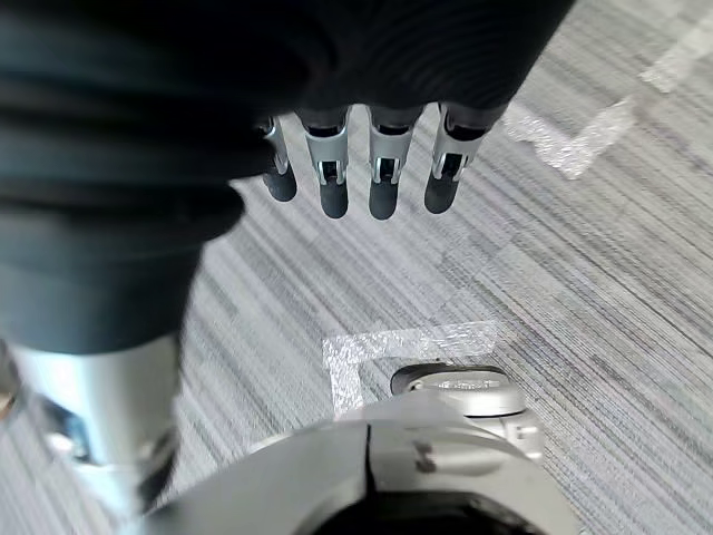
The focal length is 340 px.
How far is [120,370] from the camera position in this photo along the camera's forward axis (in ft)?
0.318

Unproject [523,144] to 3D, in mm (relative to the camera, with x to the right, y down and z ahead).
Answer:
(309, -242, 596)

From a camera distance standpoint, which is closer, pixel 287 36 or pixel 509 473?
pixel 287 36

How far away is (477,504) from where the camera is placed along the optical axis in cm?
12.0

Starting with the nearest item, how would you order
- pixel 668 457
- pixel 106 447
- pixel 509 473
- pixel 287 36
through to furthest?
1. pixel 287 36
2. pixel 106 447
3. pixel 509 473
4. pixel 668 457

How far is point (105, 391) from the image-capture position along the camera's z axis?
0.317ft

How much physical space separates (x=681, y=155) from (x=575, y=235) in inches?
8.84

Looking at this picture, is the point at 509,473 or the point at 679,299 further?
the point at 679,299

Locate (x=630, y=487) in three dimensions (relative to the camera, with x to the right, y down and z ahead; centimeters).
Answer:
(40.7, 29.9, 47.9)

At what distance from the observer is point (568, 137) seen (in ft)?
1.915

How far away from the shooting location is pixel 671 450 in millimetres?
481

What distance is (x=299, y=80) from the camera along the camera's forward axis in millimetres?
63

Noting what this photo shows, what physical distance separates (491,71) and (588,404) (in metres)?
0.602

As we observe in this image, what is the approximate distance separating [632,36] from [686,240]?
39.2cm

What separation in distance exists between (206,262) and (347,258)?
0.291m

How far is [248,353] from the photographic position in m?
0.623

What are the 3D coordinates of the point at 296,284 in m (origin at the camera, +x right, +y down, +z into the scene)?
(-0.097, 0.008, 0.631)

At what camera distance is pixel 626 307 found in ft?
1.700

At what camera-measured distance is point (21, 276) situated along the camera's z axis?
80 millimetres

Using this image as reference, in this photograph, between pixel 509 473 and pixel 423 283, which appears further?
pixel 423 283

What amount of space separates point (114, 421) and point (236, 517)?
0.047m

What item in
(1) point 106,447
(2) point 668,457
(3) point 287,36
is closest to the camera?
(3) point 287,36

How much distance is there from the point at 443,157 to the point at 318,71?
10.7 cm
